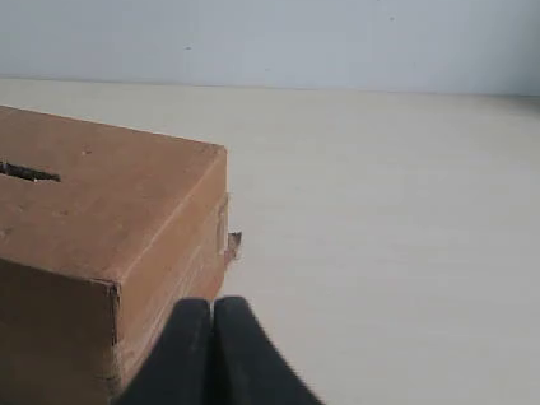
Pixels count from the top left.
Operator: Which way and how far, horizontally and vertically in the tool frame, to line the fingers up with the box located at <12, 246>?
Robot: 8.6 cm left and 5.9 cm down
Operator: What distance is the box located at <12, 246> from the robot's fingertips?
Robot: ~18.8 cm
